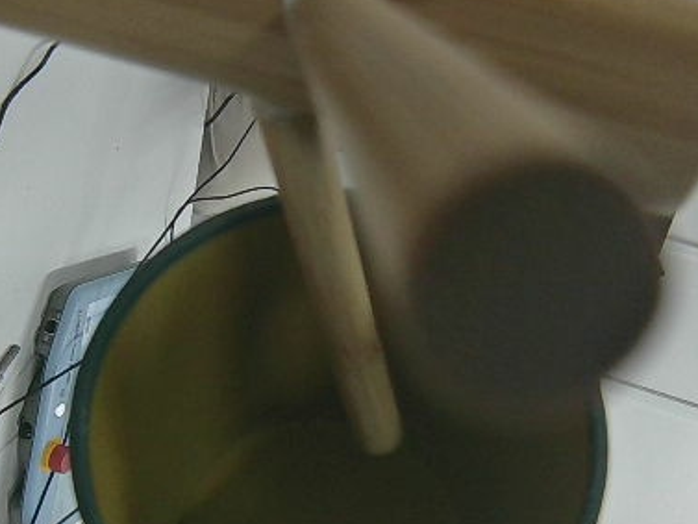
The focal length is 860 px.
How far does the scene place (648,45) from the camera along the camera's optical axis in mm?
99

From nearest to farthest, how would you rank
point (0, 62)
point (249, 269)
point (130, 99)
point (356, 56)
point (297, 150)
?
point (356, 56) < point (297, 150) < point (249, 269) < point (0, 62) < point (130, 99)

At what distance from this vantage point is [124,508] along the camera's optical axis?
131 mm

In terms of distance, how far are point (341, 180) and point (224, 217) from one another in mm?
20

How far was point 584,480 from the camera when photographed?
0.126 meters

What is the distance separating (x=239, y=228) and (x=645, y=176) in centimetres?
6.2

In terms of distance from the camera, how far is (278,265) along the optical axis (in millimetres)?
149

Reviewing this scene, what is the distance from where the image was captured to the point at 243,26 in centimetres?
10.8

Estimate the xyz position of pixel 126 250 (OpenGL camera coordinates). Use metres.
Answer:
(-0.250, 0.013, -0.960)

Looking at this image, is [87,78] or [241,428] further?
[87,78]

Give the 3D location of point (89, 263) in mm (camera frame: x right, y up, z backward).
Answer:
(-266, -1, -873)

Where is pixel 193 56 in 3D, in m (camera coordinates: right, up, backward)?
(-0.020, 0.027, -0.113)

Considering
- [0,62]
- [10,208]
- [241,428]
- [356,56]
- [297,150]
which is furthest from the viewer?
[10,208]

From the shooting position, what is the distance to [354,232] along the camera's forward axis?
0.450 feet

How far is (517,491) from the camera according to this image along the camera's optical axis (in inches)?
5.79

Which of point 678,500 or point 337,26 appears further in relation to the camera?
point 678,500

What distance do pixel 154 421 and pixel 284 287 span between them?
33 millimetres

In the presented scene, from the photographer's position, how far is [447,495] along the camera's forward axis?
17.3 cm

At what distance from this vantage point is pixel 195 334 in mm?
147

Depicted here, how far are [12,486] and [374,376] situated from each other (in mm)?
792

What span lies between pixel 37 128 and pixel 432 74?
2.294 ft

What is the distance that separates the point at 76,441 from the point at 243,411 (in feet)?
0.201
